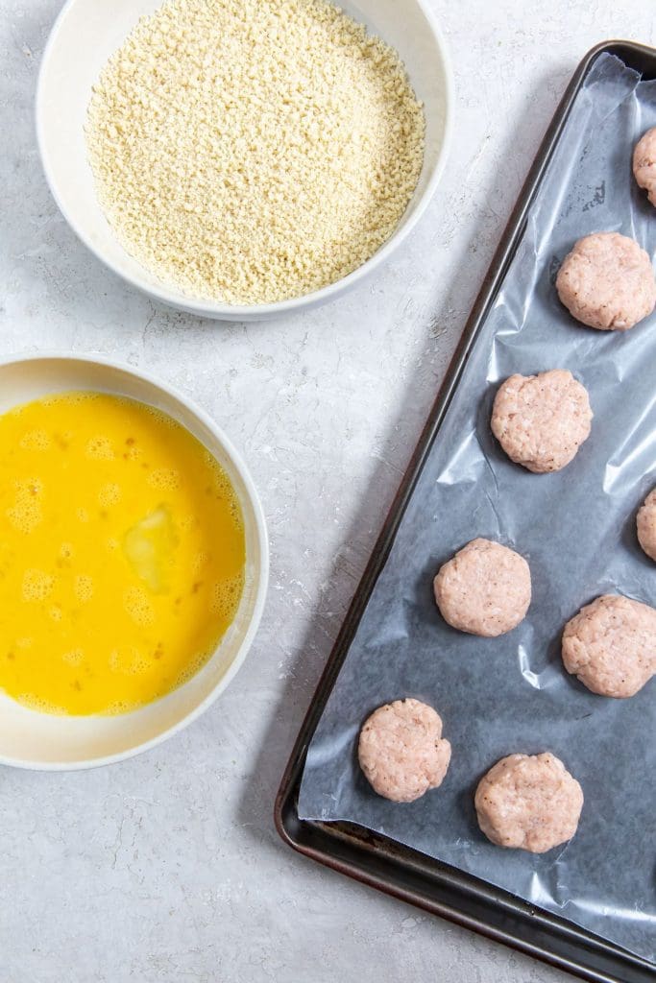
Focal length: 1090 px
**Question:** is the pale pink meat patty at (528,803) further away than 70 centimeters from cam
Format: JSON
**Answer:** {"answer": false}

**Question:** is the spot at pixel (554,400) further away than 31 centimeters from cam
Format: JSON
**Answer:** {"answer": true}

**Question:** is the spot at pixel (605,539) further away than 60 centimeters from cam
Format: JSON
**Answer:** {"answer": false}

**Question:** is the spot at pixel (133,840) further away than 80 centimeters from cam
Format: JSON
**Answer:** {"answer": false}

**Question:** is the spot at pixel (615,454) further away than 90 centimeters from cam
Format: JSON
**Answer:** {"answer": false}

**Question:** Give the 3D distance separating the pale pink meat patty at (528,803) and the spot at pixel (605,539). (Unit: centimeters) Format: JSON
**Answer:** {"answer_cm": 11.6}

